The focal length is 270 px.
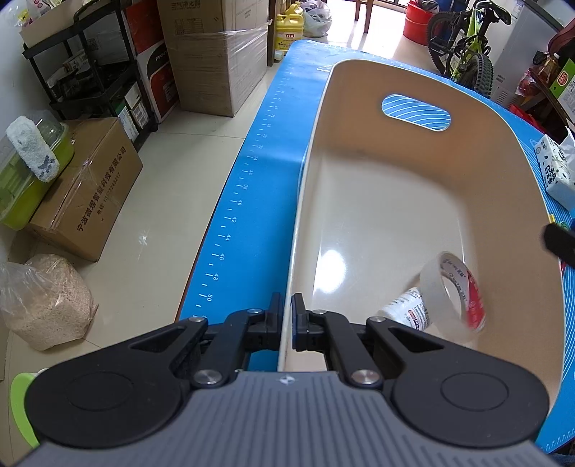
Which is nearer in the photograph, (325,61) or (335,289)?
(335,289)

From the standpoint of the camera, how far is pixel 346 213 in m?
0.26

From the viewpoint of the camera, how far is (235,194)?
0.879 ft

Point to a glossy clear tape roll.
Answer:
(454, 292)

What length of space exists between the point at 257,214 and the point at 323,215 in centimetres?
6.4

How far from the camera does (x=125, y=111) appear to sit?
720 mm

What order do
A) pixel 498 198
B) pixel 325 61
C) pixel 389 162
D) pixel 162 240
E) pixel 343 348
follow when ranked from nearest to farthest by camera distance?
pixel 343 348 → pixel 498 198 → pixel 389 162 → pixel 325 61 → pixel 162 240

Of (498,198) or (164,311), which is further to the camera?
(164,311)

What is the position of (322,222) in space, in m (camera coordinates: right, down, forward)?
(0.033, -0.012, 0.256)

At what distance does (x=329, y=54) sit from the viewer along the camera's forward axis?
0.41m

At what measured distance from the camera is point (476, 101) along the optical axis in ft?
0.66

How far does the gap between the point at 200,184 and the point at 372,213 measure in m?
0.68

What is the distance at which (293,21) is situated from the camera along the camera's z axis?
3.399 feet

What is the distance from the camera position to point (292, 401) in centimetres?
4.9

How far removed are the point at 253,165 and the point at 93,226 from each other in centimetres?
63.2

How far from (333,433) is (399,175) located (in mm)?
296

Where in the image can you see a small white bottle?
(410, 309)

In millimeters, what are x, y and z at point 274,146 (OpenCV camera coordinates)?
(-16, -104, 299)

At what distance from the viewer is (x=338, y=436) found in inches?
1.52
